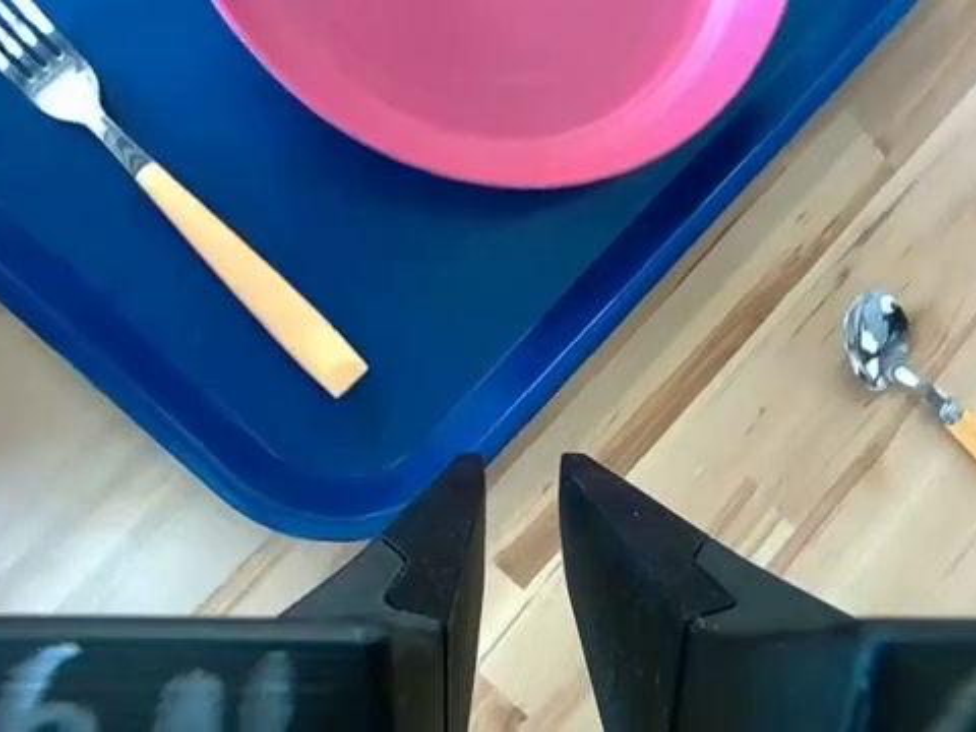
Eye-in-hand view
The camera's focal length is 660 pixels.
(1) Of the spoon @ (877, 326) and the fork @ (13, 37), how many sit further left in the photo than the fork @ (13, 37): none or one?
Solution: none
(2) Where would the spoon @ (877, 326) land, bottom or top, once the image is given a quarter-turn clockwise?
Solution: bottom
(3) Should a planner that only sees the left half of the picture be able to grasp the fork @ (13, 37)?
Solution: yes
